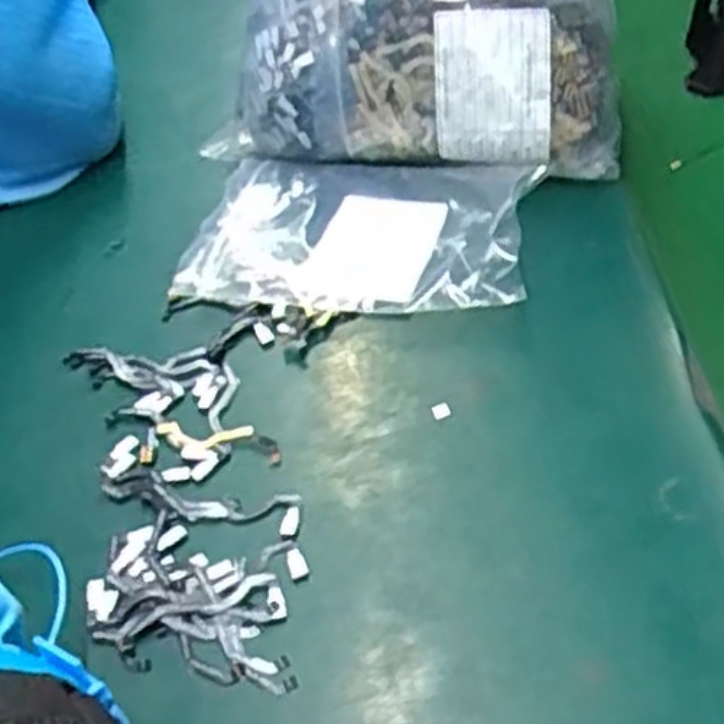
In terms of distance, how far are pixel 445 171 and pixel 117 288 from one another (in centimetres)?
15.4

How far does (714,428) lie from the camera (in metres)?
0.36

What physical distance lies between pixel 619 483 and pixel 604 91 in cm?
18.8

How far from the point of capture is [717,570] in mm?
330

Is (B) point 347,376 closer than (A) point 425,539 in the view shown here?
No

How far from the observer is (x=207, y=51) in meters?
0.57

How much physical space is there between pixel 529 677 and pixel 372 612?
0.06 m

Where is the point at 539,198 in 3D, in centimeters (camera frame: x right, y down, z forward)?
(7.7, -7.1, 44.5)

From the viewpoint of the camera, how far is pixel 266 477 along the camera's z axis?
14.79 inches

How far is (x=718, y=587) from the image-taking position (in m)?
0.33

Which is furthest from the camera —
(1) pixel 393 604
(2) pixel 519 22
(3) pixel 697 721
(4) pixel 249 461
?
(2) pixel 519 22

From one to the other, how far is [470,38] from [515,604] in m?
0.23

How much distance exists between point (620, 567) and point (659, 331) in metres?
0.10

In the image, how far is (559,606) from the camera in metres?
0.33

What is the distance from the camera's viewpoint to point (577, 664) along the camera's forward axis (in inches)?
12.49

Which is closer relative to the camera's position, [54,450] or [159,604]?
[159,604]

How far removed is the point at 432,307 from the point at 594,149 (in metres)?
0.11

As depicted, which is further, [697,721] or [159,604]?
[159,604]

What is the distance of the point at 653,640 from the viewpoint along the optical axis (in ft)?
1.05

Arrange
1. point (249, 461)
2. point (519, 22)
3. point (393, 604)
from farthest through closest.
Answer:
1. point (519, 22)
2. point (249, 461)
3. point (393, 604)

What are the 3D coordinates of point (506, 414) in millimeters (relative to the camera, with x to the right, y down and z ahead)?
(54, 20, 384)

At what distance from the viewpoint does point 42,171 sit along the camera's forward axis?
0.50 meters

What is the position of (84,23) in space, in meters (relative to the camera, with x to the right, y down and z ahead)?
(-0.127, -0.155, 0.481)
